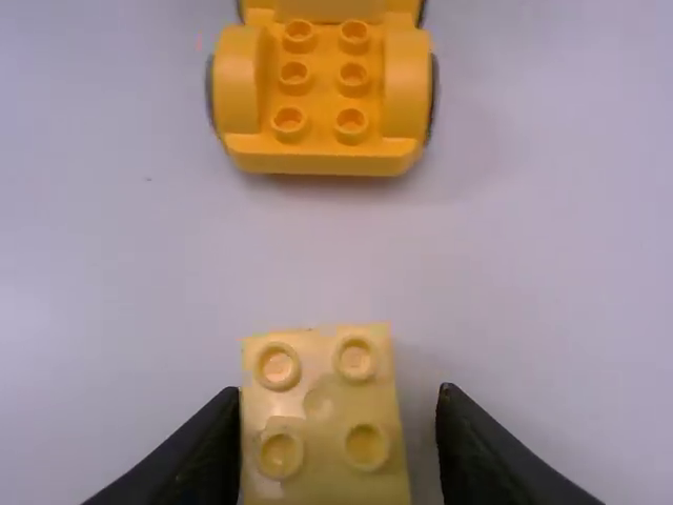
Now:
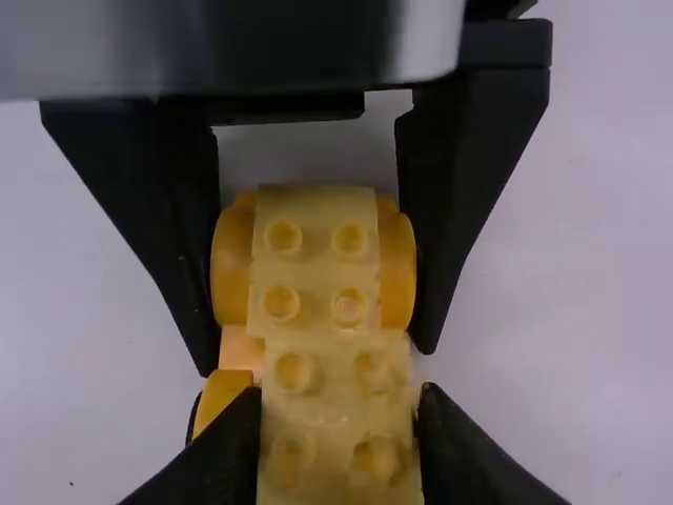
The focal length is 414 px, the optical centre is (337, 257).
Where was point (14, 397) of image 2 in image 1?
[95, 119]
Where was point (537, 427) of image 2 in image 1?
[593, 162]
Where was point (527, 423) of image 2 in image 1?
[582, 158]
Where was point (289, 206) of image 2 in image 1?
out of view
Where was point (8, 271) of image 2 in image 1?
[95, 32]
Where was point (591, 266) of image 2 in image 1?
[649, 40]
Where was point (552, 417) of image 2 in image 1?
[609, 154]
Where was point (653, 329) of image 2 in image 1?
out of view
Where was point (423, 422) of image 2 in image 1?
on the gripper
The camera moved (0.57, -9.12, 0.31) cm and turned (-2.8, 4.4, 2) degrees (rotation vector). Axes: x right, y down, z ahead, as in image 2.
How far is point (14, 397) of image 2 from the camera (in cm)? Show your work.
Same point in image 1: (95, 119)
Lens distortion: small
Without the rotation = (95, 119) rotated by (2.8, -4.4, -2) degrees = (40, 98)
Parallax in y = 98 - 397 = -299 px
Pixels from centre = 98 - 257 = -159 px
Depth = (focal length × move down - pixels from centre × move ahead) / parallax = (414 × (-9.12) - (-159) × 0.31) / (-299) = (-3775.68 - (-49.29)) / (-299) = -3726.39 / (-299) = 12.5 cm
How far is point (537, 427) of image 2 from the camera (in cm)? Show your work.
Same point in image 1: (593, 162)
Lens distortion: small
Without the rotation = (593, 162) rotated by (2.8, -4.4, -2) degrees = (550, 137)
Parallax in y = 137 - 427 = -290 px
Pixels from centre = 137 - 257 = -120 px
Depth = (focal length × move down - pixels from centre × move ahead) / parallax = (414 × (-9.12) - (-120) × 0.31) / (-290) = (-3775.68 - (-37.2)) / (-290) = -3738.48 / (-290) = 12.9 cm
